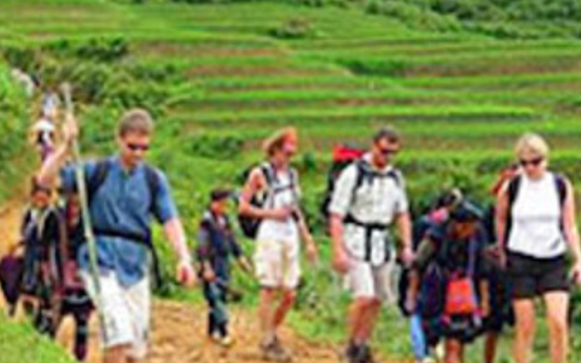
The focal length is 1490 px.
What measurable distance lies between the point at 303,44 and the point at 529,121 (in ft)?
33.6

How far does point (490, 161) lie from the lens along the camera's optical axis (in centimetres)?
3153

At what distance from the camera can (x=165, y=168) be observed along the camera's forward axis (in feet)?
86.2

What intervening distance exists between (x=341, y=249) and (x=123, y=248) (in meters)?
2.46

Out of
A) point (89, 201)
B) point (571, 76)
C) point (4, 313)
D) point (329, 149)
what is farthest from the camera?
point (571, 76)

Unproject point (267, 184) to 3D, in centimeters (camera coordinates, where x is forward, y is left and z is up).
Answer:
(1051, 16, -2)

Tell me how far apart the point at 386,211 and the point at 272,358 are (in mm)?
1749

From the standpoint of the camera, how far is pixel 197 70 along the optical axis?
124 ft

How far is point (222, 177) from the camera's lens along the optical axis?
28218 millimetres

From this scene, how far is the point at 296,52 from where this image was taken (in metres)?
41.4

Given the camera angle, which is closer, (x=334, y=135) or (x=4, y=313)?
(x=4, y=313)

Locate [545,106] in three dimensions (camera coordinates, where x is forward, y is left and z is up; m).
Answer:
(37.61, -6.43, 1.90)

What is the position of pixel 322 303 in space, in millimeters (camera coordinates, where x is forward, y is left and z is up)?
(15855, -339, -1291)

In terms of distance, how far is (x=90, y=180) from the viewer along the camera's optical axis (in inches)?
303

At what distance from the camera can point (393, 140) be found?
954 centimetres

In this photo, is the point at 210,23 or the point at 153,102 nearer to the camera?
the point at 153,102

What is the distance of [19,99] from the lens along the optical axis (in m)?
23.5

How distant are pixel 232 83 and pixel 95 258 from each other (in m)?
29.0

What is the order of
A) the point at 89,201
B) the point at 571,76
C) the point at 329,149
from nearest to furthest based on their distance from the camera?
the point at 89,201
the point at 329,149
the point at 571,76

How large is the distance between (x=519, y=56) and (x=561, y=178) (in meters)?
33.8

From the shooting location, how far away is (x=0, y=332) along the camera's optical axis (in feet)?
25.4

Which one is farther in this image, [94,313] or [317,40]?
[317,40]

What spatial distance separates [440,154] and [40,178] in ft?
79.3
